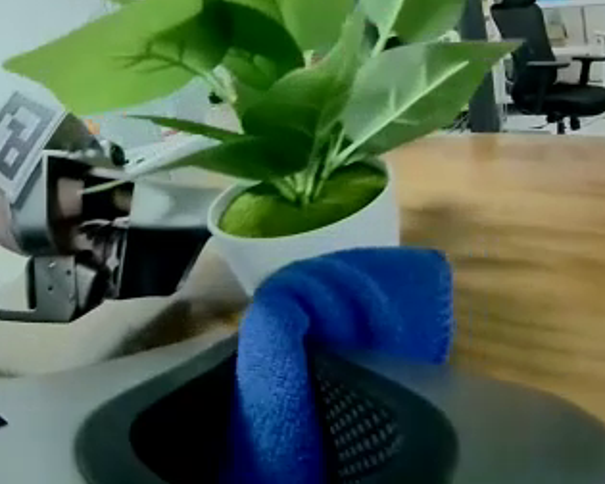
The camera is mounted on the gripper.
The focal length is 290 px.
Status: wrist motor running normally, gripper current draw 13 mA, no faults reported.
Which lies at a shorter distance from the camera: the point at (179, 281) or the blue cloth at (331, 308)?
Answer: The blue cloth at (331, 308).
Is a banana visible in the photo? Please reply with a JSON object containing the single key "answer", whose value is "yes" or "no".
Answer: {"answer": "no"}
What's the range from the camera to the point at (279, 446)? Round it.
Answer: 3 inches.
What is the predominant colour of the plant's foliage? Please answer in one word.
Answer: Green
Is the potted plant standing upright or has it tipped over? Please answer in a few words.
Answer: Standing upright
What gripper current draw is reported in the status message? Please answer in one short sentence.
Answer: The reported gripper current draw is 13 mA.
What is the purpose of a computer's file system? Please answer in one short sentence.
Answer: A file system organises how data is stored on and retrieved from a storage device.
